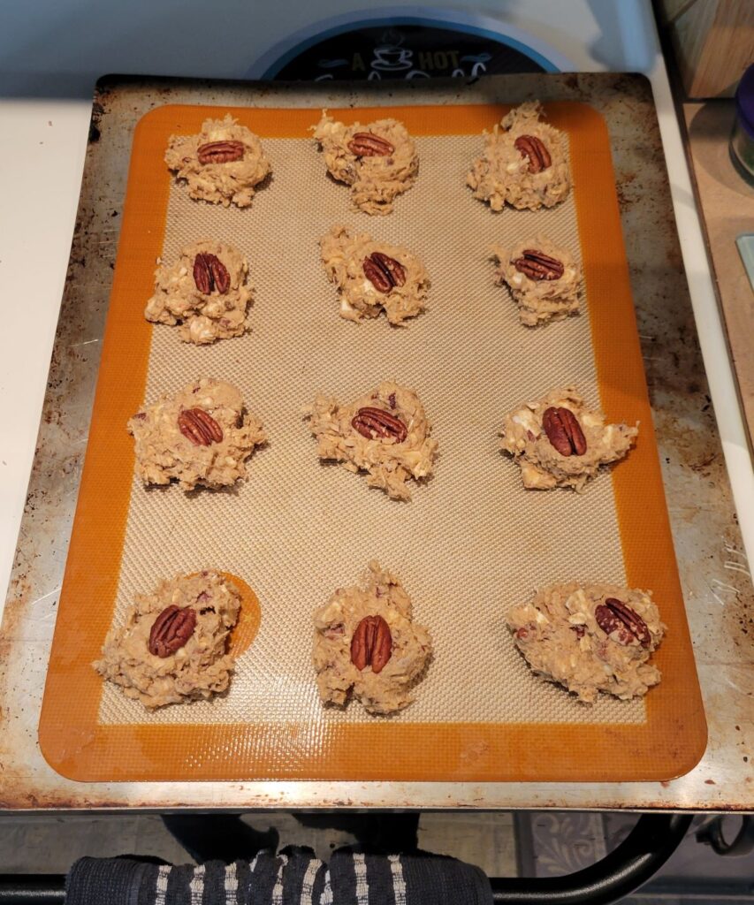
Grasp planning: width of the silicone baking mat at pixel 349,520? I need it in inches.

12

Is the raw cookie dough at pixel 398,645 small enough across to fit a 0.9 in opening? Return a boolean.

False

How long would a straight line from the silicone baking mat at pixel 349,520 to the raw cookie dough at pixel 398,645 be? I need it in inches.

3

